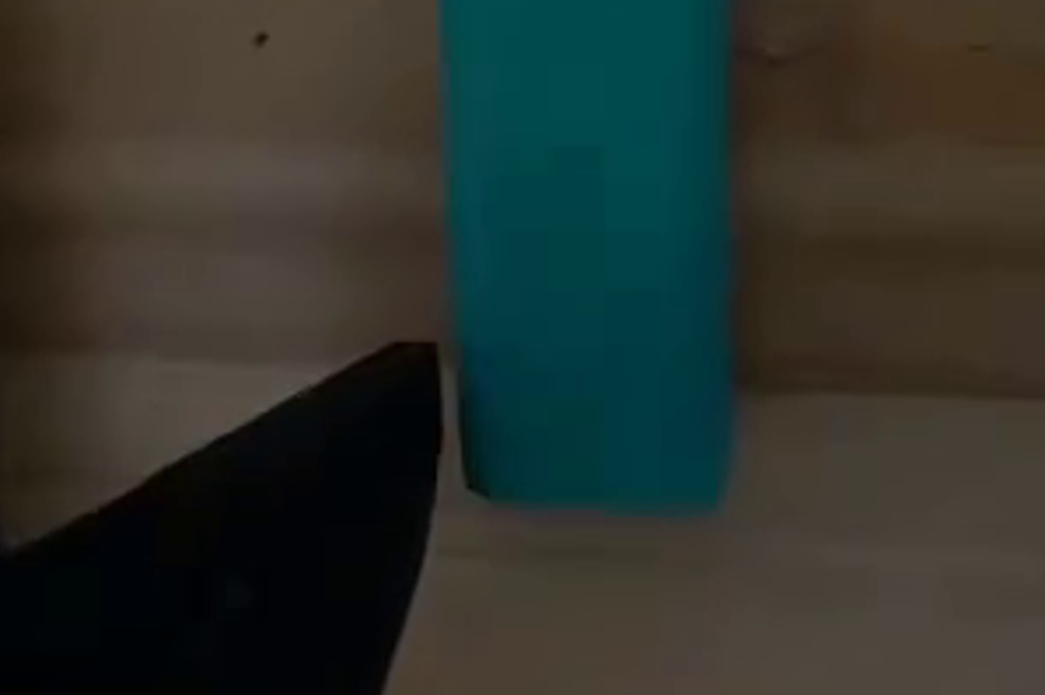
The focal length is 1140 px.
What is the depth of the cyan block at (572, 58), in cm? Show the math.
Real size ≈ 2.3 cm
Edges: (442, 62), (728, 54)
Size in the image = √((728 - 442)² + (62 - 54)²) = 286 px
Distance from the camera = focal length × real size / size in the image = 1140 × 2.3 / 286 = 9.2 cm
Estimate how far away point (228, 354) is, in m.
0.112
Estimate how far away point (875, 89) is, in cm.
9.7
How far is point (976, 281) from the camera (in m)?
0.099
